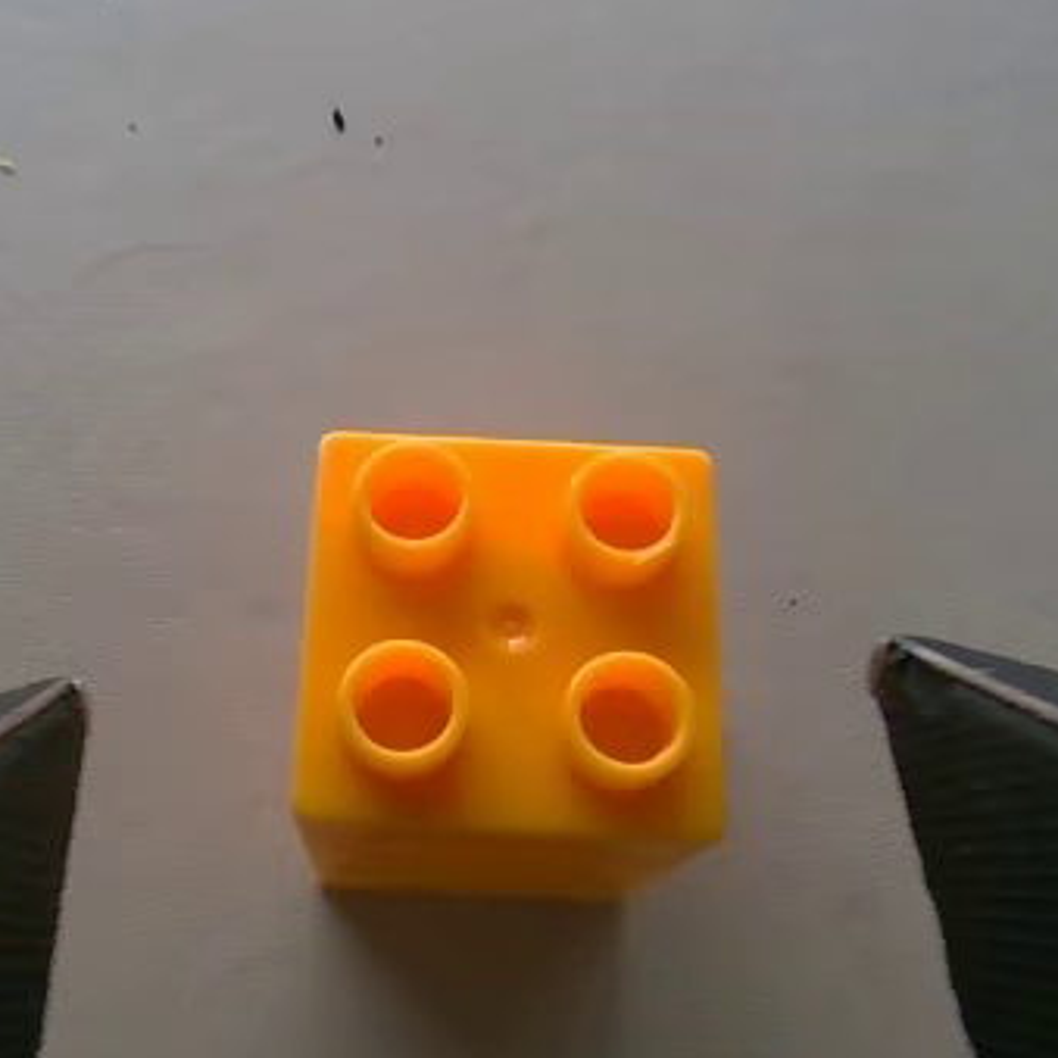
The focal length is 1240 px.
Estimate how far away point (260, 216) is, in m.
0.155
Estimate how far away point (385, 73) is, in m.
0.162
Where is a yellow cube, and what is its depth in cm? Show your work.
Pixel: (513, 663)
Opposite edges: (300, 660), (721, 675)
Size in the image = sqrt((721 - 300)^2 + (675 - 660)^2) = 421 px
Actual size: about 3.3 cm
Distance = focal length * actual size / size in the image = 1240 * 3.3 / 421 = 9.7 cm
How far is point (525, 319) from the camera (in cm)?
15.3
